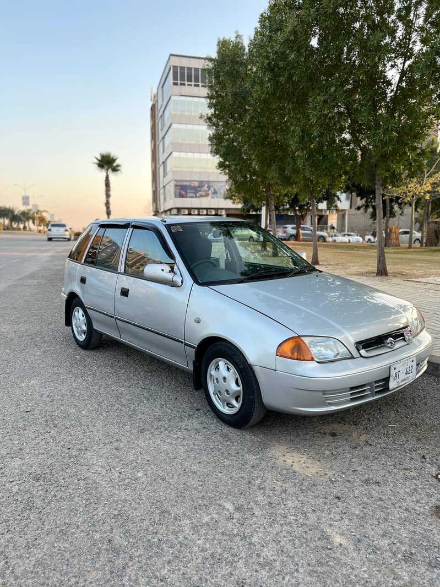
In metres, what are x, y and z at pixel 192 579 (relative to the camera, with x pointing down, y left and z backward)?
(1.28, 0.12, -2.00)

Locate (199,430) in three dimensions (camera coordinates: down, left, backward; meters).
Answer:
(1.05, 0.16, -3.43)

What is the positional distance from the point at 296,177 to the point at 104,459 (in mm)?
12781

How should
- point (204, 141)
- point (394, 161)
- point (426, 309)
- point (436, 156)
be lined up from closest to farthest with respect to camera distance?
point (426, 309), point (394, 161), point (436, 156), point (204, 141)

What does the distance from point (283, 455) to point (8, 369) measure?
3.33 m

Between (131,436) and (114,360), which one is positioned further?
(114,360)

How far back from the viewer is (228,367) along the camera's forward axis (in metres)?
3.38

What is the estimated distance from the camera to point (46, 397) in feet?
13.4

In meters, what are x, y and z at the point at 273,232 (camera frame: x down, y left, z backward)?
(-3.09, -2.68, -22.45)

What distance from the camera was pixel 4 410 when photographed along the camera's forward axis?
3809mm

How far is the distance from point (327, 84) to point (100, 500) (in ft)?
36.7

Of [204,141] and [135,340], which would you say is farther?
[204,141]

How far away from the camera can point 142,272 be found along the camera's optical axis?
432 cm

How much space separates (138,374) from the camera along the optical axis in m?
4.71

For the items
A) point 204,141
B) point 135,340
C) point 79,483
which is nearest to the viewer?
point 79,483

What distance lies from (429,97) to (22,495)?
34.8 feet

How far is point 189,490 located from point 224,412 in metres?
0.87

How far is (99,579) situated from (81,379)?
273 cm

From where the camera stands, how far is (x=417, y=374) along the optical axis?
3508 mm

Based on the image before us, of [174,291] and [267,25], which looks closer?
[174,291]

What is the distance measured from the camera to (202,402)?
13.1 ft

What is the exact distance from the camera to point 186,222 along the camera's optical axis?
443 centimetres

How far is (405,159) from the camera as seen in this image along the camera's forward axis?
1127 cm
